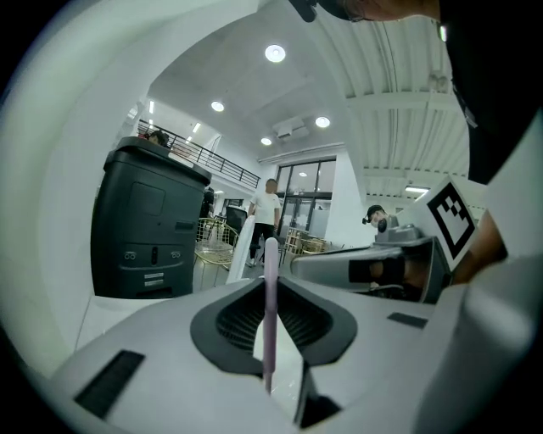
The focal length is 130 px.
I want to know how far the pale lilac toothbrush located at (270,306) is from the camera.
around 0.10 m

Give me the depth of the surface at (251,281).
around 0.10 m

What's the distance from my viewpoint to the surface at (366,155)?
around 2.06 m

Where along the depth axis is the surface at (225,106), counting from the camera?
around 3.83 m

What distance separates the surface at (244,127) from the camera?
around 4.93 m

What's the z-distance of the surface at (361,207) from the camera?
around 3.96 m

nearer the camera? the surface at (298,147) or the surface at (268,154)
the surface at (298,147)

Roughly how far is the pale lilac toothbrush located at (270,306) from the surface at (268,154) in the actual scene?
around 7.54 m

